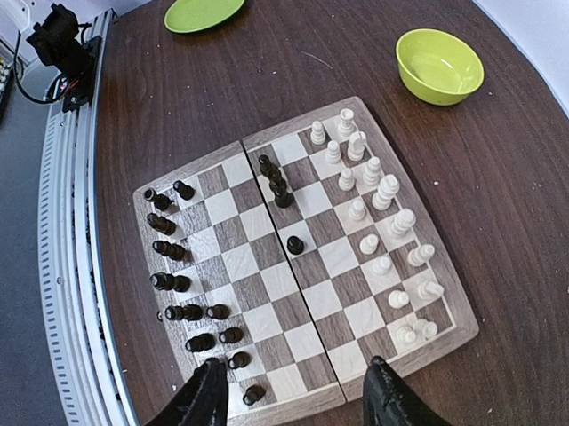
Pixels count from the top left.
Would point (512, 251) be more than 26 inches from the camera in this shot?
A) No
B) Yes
A)
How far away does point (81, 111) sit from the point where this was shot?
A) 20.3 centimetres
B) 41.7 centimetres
B)
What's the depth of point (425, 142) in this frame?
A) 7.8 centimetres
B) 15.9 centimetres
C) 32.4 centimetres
C)
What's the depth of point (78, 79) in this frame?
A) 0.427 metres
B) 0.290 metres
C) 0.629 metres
A)
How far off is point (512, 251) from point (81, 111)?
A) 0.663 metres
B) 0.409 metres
A)
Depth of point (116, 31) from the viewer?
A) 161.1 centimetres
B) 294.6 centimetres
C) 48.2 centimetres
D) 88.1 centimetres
C)
